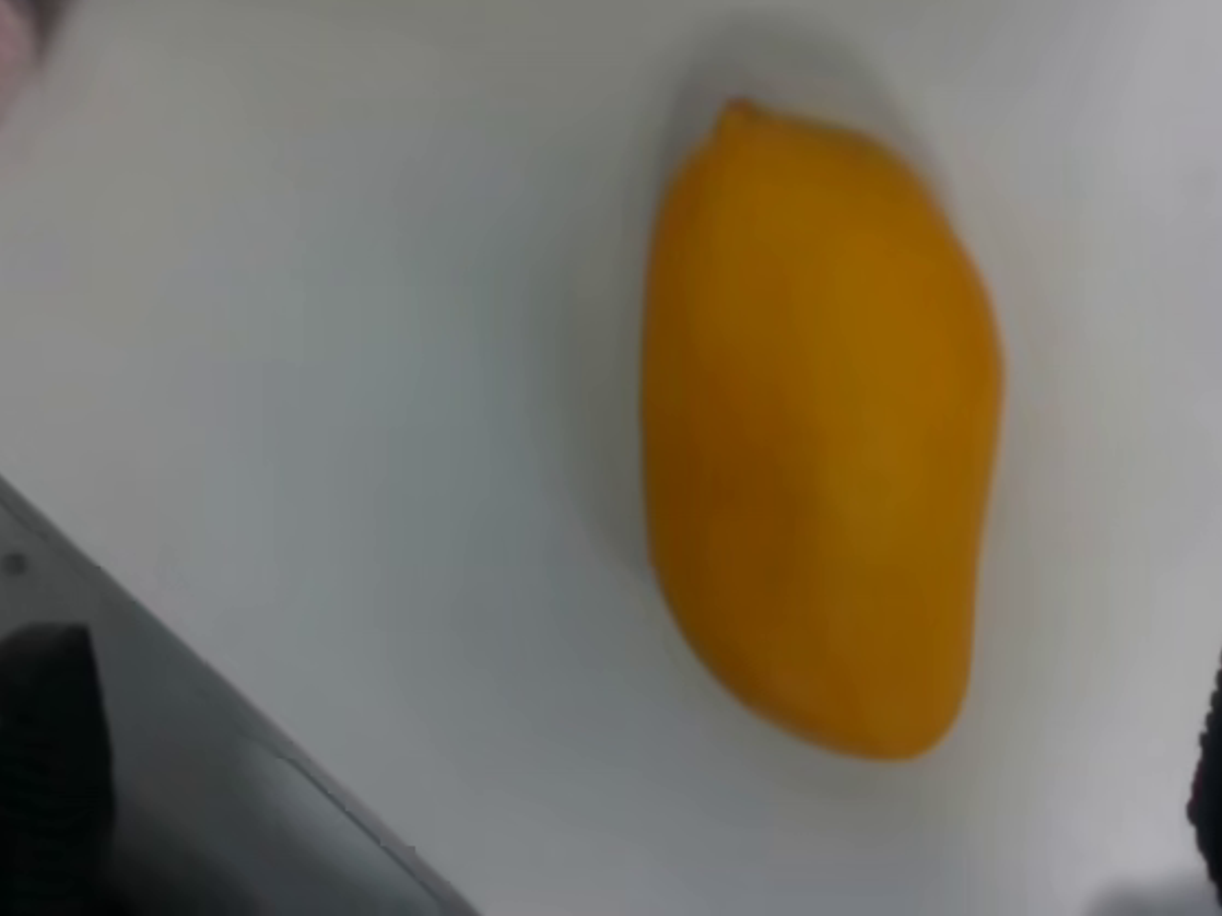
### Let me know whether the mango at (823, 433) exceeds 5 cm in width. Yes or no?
yes

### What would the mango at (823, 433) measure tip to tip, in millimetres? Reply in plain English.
Physically, the mango at (823, 433) is about 126 mm in length.

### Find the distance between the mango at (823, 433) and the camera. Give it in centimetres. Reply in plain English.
The mango at (823, 433) has a depth from the camera of 23.1 cm.

